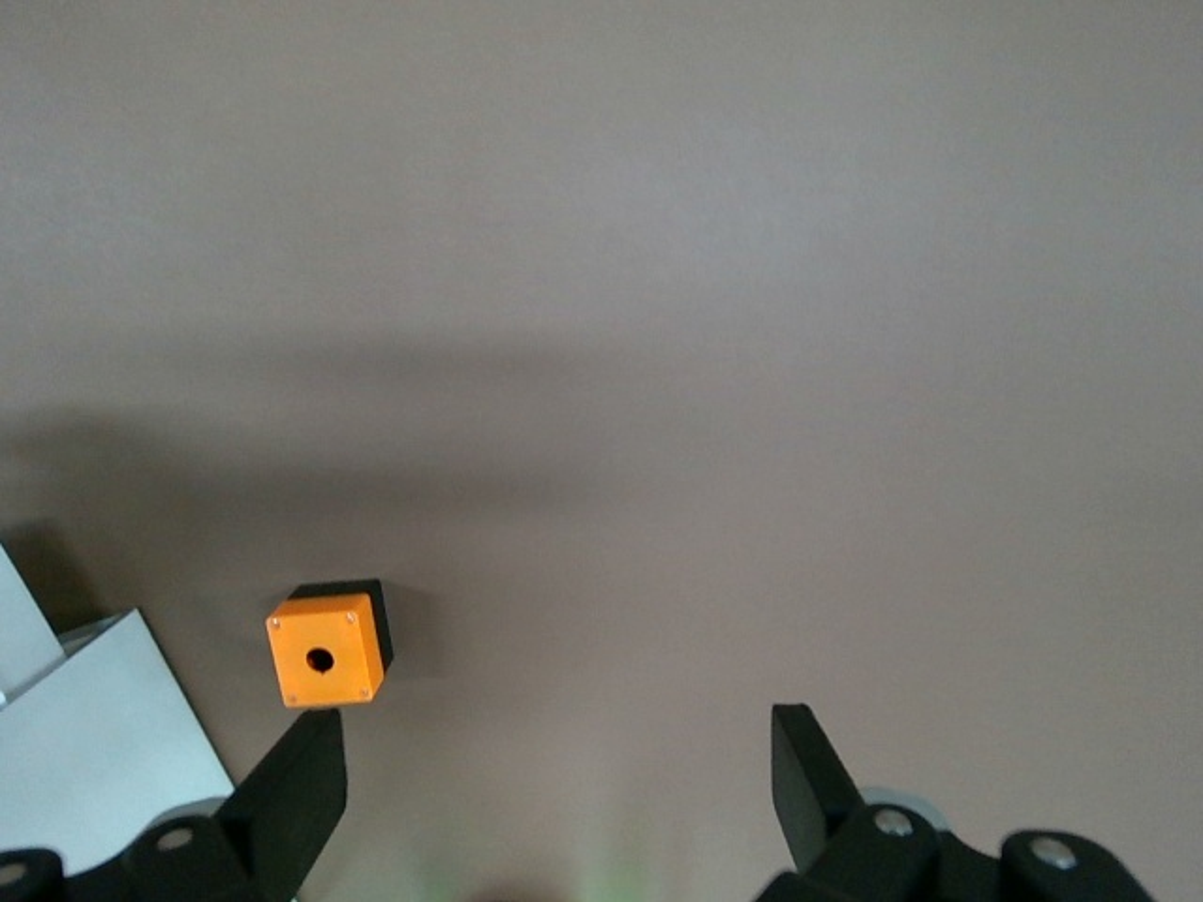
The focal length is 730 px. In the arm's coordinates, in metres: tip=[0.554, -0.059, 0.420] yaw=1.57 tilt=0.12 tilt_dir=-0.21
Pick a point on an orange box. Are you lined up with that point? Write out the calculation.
Orange box: at (328, 634)
Going straight down, the gripper lands at: (599, 408)
Offset right in the image ~ -0.209 m
Offset up in the image ~ -0.164 m
Image right, in the arm's axes = (cos(yaw), sin(yaw)) = (cos(1.57), sin(1.57)) = (0.001, 1.000)
Image up, in the arm's axes = (-sin(yaw), cos(yaw)) = (-1.000, 0.001)
Move = offset right * image right + offset up * image up = -0.209 * (0.001, 1.000) + (-0.164) * (-1.000, 0.001) = (0.164, -0.209) m
Target = tip + move = (0.554, -0.059) + (0.164, -0.209) = (0.718, -0.268) m
Length of the move = sqrt(0.164**2 + (-0.209)**2) = 0.266 m
Lined up (within 0.02 m)? 0.266 >= 0.02, so no
